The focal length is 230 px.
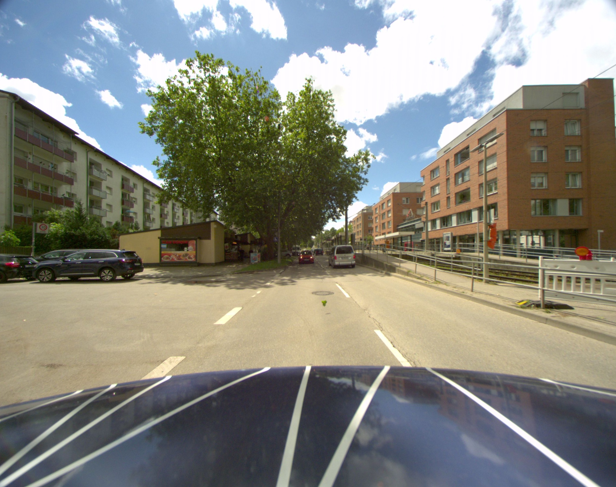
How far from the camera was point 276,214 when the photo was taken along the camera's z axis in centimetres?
2612

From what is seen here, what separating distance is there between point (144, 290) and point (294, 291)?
21.0ft

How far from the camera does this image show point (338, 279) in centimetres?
1202

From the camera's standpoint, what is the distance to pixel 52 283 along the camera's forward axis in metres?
11.6

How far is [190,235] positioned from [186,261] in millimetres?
2507

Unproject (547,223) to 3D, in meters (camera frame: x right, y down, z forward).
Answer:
(24.93, -2.02, 24.24)

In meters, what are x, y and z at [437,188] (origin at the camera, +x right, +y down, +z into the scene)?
(21.40, -8.99, 38.72)

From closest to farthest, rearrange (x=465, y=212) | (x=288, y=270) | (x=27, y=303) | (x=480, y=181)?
(x=27, y=303) → (x=288, y=270) → (x=480, y=181) → (x=465, y=212)

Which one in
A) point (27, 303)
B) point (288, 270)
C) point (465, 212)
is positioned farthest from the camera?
point (465, 212)

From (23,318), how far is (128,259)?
686cm

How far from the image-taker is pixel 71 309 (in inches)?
269

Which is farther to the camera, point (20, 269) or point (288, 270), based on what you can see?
point (288, 270)

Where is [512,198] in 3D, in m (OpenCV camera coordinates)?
(21.32, -4.68, 24.33)

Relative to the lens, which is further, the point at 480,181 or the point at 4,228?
the point at 480,181

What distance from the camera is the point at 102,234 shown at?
67.9 feet

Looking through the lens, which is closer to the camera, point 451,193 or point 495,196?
point 495,196

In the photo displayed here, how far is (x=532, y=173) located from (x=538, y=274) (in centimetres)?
2829

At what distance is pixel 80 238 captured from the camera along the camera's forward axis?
1916cm

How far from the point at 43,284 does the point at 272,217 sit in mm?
16858

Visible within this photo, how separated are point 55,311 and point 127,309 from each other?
194cm

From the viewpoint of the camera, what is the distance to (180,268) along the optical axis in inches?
799

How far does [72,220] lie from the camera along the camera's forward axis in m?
20.2

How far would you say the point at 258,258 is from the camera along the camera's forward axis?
24958 millimetres
